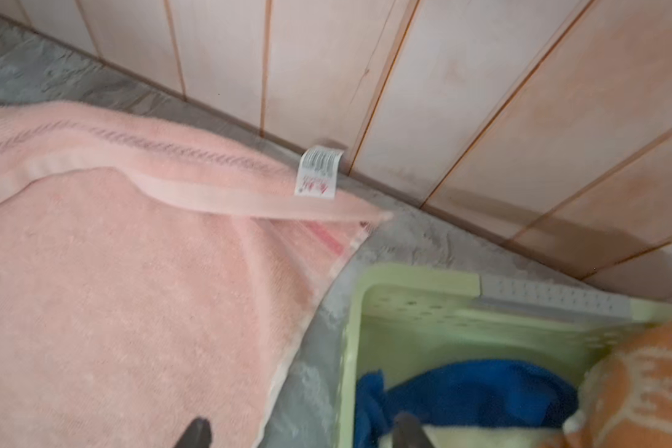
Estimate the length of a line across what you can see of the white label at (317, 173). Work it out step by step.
Actual size: about 4.0 cm
Edge pixels: (313, 197), (323, 147)
Size in pixels = sqrt((323 - 313)^2 + (197 - 147)^2) = 51 px
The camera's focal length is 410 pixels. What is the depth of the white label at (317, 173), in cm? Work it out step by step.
Depth = focal length * actual size / size in pixels = 410 * 4.0 / 51 = 32.2 cm
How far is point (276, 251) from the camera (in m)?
0.29
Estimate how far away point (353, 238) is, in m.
0.30
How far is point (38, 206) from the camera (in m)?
0.29
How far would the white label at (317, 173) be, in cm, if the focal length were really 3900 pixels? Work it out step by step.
Depth = focal length * actual size / size in pixels = 3900 * 4.0 / 51 = 305.9 cm
